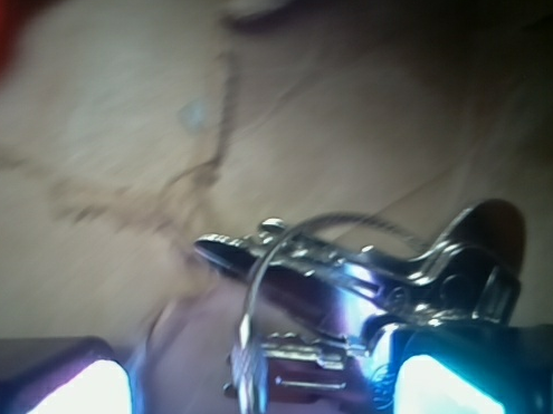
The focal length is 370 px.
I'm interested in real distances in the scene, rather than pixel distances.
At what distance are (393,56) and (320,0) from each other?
0.02 metres

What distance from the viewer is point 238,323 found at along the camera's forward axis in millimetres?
68

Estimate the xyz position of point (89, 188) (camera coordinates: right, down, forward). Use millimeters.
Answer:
(-35, -4, 67)

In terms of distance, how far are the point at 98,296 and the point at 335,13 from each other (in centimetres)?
7.1

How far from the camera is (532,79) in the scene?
7.5cm

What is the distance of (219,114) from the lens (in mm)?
73

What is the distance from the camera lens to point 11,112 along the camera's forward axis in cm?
6.7

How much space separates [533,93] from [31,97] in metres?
0.10

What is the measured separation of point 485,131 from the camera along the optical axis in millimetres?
76

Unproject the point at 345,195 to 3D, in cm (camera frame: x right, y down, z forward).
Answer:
(1.3, -0.2, 7.3)

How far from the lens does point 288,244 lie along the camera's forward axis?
0.07 meters

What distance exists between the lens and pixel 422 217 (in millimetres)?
73

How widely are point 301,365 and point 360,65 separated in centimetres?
6.0

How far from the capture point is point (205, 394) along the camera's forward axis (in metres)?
0.06

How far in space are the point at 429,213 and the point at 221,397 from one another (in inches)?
2.08

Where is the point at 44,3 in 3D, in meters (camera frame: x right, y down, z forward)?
(-0.048, -0.043, 0.072)

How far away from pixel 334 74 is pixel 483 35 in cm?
3.3

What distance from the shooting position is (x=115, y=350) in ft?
0.20
